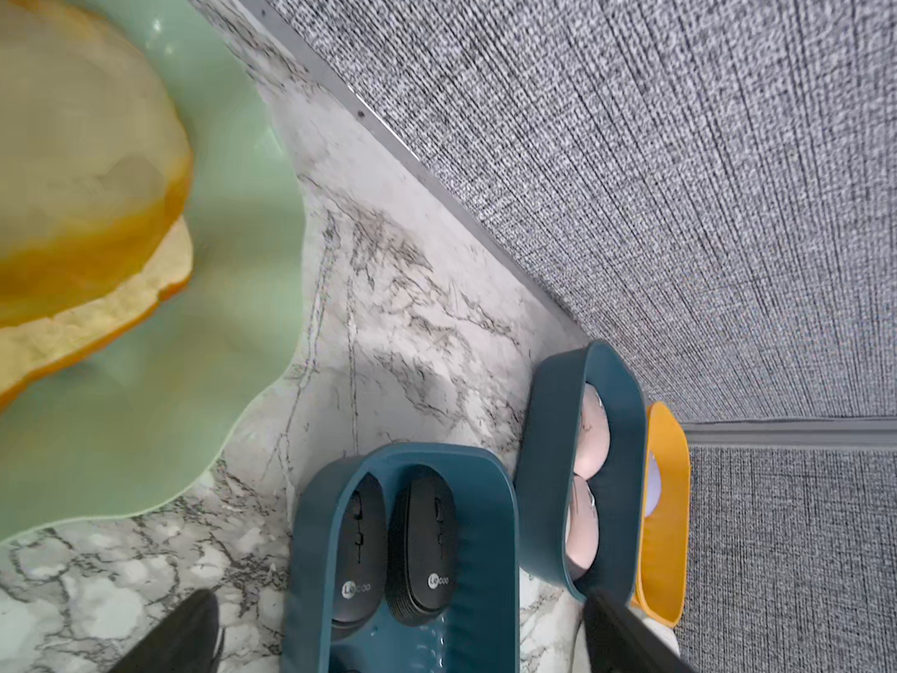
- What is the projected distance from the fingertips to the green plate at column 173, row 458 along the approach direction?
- about 0.076 metres
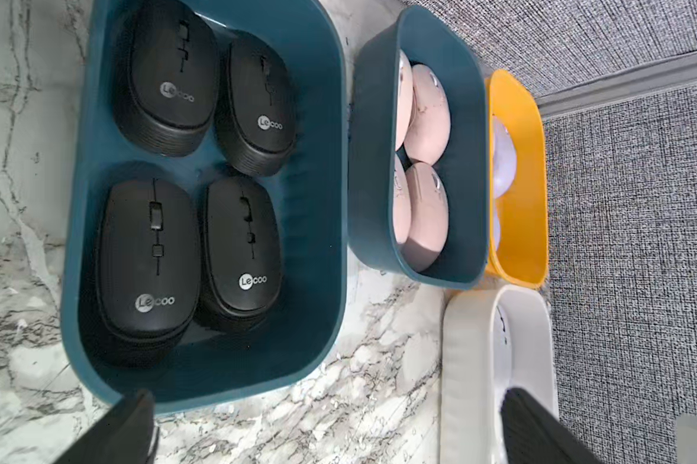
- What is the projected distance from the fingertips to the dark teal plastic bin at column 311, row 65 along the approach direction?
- about 0.262 metres
